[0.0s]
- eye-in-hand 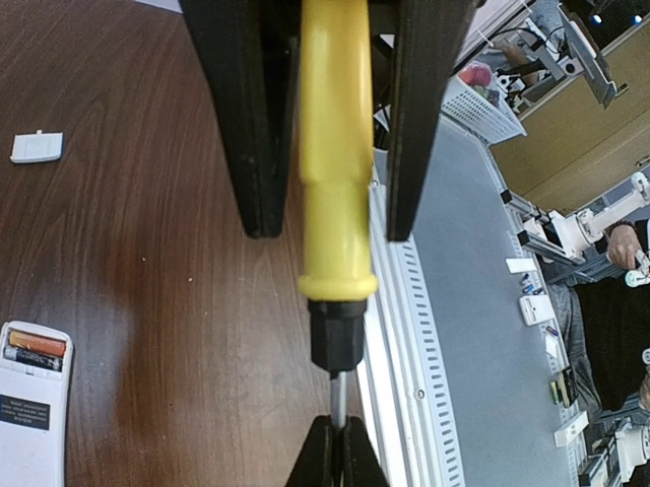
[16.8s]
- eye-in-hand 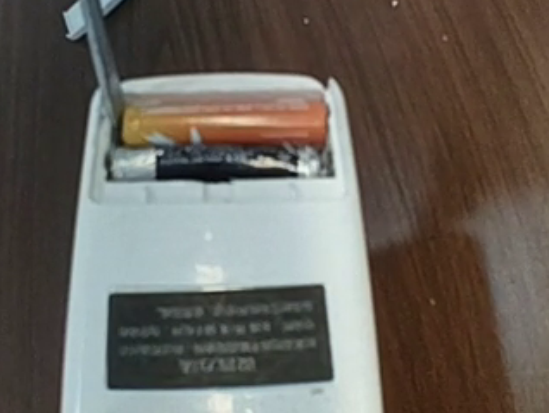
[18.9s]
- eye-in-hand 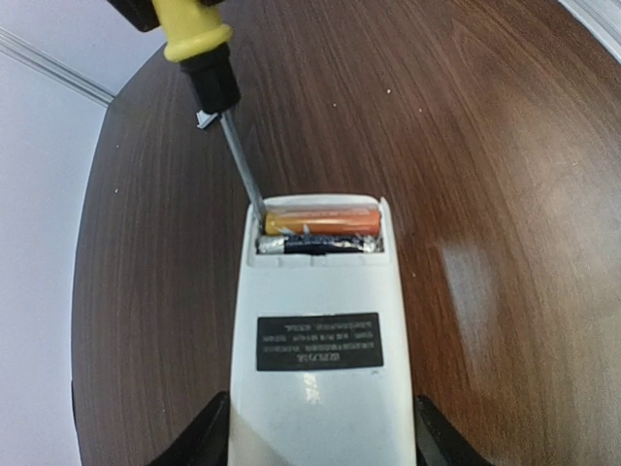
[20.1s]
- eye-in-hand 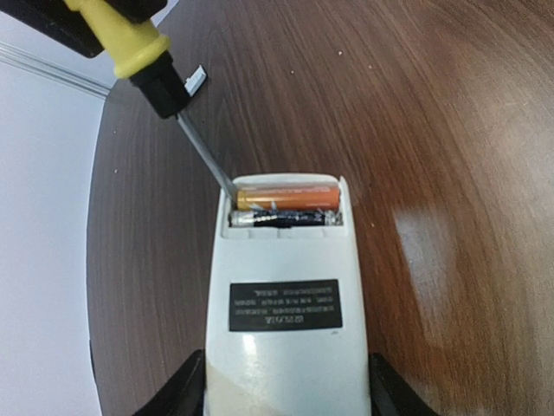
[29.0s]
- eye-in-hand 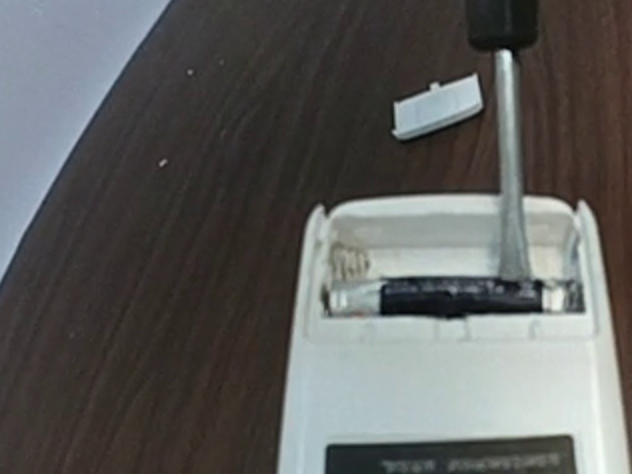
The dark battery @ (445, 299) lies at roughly 4.3 inches from the camera.
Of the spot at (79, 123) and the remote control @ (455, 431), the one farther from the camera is the spot at (79, 123).
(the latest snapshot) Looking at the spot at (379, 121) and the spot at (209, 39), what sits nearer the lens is the spot at (379, 121).
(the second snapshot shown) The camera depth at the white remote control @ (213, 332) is 3.7 inches.
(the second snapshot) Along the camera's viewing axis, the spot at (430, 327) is 7.6 inches out.
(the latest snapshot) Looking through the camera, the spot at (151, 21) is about 28.5 inches away.
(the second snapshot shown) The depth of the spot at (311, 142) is 4.7 inches.
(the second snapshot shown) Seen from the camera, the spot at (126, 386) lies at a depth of 3.5 inches.
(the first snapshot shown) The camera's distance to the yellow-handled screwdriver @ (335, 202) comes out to 2.8 inches.
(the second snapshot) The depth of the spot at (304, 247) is 4.0 inches.
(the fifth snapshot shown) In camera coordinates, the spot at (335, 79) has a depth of 17.0 inches.
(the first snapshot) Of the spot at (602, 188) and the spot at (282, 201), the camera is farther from the spot at (602, 188).
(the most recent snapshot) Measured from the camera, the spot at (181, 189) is 17.6 inches away.
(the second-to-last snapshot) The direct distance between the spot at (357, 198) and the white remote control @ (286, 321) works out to 3.7 inches.
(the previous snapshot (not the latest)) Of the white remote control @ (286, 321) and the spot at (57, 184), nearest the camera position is the white remote control @ (286, 321).
